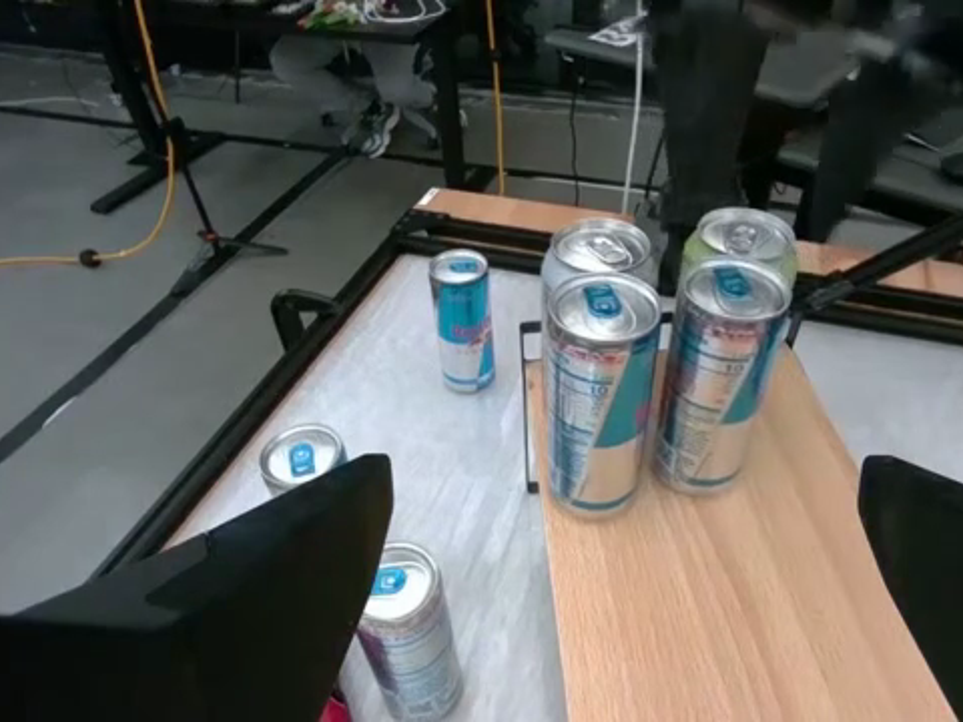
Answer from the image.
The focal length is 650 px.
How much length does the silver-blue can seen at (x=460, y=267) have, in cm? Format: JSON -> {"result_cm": 13.9}
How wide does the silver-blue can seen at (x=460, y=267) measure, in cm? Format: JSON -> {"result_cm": 4.7}
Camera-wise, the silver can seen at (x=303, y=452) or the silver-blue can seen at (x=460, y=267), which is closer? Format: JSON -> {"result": "silver can"}
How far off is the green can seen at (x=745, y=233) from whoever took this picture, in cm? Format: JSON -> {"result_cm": 34.1}
